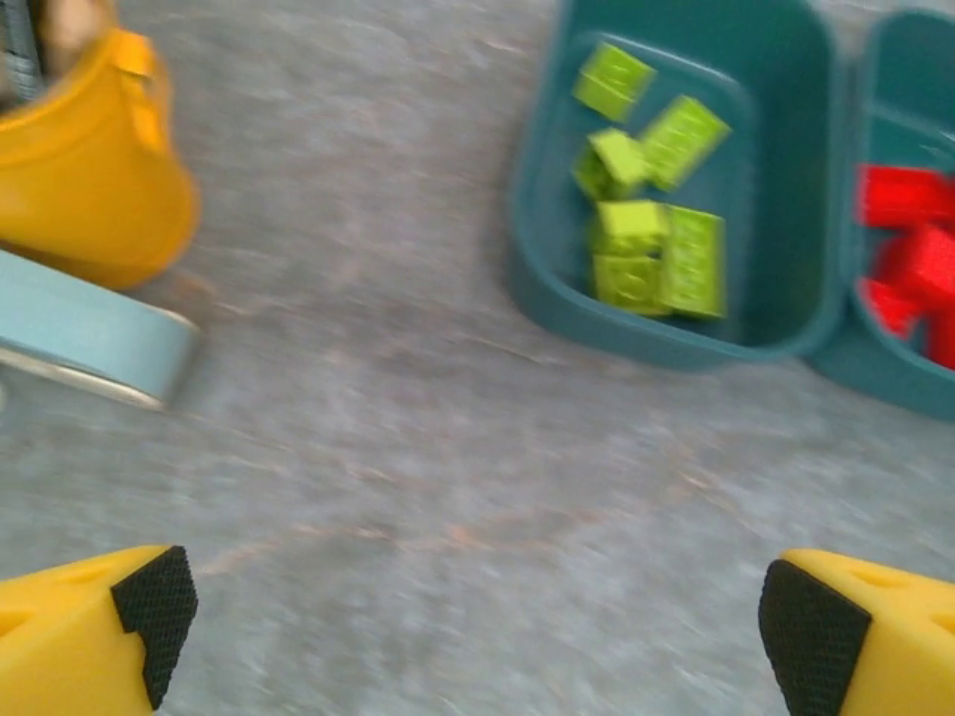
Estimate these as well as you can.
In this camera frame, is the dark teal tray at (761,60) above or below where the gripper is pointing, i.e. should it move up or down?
Up, in the image.
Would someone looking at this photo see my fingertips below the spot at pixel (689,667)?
No.
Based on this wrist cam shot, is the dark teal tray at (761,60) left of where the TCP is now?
No.
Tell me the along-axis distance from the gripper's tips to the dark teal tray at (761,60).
About 346 millimeters.
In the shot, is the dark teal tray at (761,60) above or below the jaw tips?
In the shot, the dark teal tray at (761,60) is above the jaw tips.
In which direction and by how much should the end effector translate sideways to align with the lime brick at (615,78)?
Best guess: 82 millimeters to the right.
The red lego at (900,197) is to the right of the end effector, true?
Yes.
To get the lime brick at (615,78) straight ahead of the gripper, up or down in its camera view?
Shift up.
